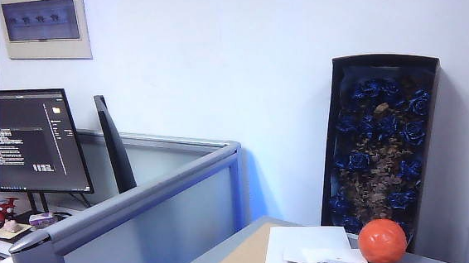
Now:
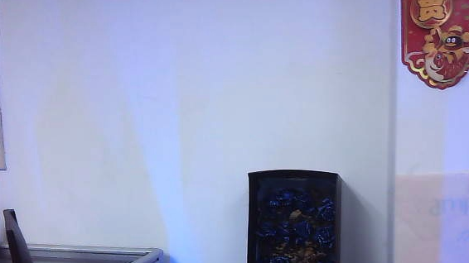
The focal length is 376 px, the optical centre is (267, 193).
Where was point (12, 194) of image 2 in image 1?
[100, 84]
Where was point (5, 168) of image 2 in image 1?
[91, 57]
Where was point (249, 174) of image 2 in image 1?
[334, 61]
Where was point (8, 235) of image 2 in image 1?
[101, 116]
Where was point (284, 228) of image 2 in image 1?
[368, 123]
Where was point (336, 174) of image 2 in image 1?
[437, 60]
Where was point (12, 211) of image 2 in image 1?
[102, 97]
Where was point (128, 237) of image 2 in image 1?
[207, 129]
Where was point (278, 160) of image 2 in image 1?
[367, 45]
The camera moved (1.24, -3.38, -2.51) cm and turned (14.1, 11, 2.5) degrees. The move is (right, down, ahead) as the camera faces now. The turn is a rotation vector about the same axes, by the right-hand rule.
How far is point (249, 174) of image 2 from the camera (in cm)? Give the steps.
In image 1: (334, 61)
Lens distortion: small
Corrected for the turn = (334, 61) rotated by (-14.1, -11, -2.5) degrees = (256, 159)
Disparity in y = 159 - 174 = -15 px
Pixels from centre = 159 - 193 = -34 px
Depth = (focal length × move down - pixels from centre × move ahead) / disparity = (376 × (-3.38) - (-34) × (-2.51)) / (-15) = (-1270.88 - 85.34) / (-15) = -1356.22 / (-15) = 90.4 cm
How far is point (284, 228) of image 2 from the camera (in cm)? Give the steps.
In image 1: (368, 123)
Lens distortion: small
Corrected for the turn = (368, 123) rotated by (-14.1, -11, -2.5) degrees = (291, 215)
Disparity in y = 215 - 228 = -13 px
Pixels from centre = 215 - 193 = 22 px
Depth = (focal length × move down - pixels from centre × move ahead) / disparity = (376 × (-3.38) - 22 × (-2.51)) / (-13) = (-1270.88 - (-55.22)) / (-13) = -1215.66 / (-13) = 93.5 cm
